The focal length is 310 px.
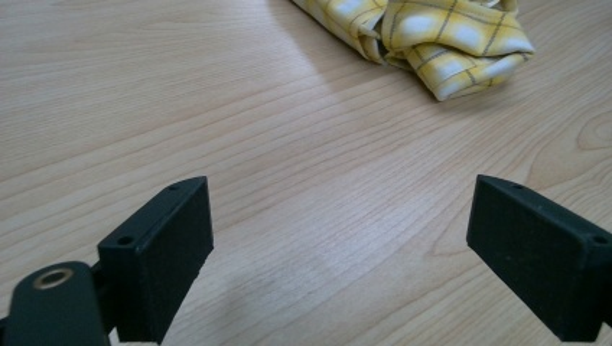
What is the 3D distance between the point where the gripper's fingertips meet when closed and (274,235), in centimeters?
4.3

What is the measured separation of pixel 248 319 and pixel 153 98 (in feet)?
0.45

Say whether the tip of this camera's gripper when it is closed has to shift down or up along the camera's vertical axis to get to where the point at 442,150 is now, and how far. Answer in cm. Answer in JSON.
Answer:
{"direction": "up", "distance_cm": 2.0}

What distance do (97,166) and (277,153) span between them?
91 mm

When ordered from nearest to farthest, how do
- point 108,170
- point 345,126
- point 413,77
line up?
1. point 108,170
2. point 345,126
3. point 413,77

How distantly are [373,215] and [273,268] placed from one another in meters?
0.05

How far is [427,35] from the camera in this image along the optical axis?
0.19m

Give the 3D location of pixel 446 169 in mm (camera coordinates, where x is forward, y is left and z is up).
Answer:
(172, -77, 2)

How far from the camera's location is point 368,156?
0.566 ft

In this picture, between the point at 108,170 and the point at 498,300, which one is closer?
the point at 498,300

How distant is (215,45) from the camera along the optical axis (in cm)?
22.0

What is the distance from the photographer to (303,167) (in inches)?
6.48

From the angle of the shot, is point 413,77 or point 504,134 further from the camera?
point 413,77

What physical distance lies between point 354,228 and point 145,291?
0.329 ft

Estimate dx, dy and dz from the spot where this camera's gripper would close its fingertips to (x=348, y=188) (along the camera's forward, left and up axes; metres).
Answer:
(0.046, -0.012, 0.000)

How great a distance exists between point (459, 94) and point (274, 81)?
0.392 ft

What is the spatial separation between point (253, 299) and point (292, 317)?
0.02 m

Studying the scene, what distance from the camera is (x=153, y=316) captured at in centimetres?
6.5

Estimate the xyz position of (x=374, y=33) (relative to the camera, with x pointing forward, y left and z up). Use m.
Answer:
(0.193, -0.042, 0.086)

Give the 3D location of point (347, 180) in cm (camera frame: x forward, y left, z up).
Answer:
(16.2, -2.1, -0.4)

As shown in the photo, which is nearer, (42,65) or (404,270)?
(404,270)

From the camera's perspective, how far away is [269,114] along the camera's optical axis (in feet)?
0.61

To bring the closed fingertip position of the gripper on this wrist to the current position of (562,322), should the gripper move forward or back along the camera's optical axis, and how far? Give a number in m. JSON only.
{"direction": "back", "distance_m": 0.048}

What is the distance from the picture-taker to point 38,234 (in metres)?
0.13

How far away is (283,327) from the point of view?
121 mm

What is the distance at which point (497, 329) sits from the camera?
4.98 inches

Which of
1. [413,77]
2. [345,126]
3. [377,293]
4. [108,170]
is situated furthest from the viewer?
[413,77]
